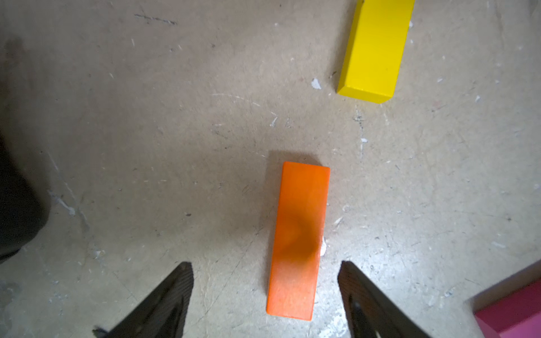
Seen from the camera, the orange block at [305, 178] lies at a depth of 11.5 centimetres.
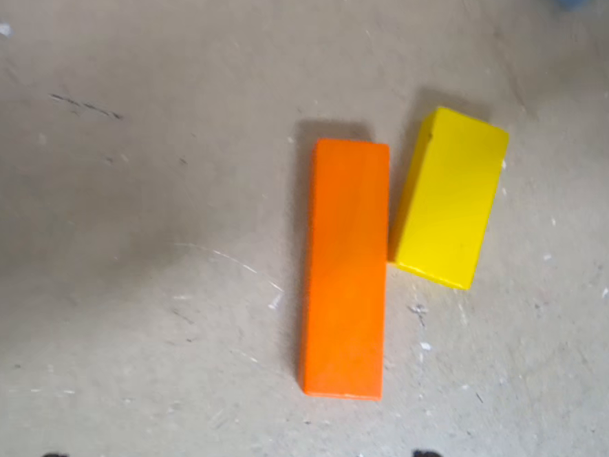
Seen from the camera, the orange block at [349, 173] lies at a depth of 17.6 centimetres.
